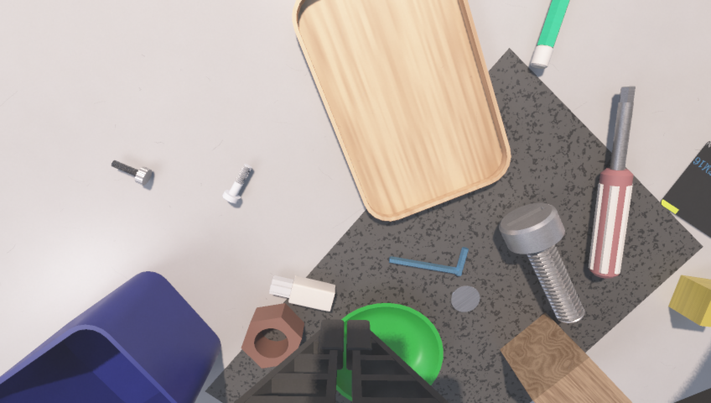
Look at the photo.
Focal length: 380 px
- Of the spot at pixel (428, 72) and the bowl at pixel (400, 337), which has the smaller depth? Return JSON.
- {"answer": "spot at pixel (428, 72)"}
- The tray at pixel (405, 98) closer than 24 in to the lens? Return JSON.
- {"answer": true}
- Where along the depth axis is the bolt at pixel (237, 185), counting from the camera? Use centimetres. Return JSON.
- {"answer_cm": 25.4}
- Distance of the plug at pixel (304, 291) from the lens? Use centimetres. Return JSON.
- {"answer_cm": 26.8}
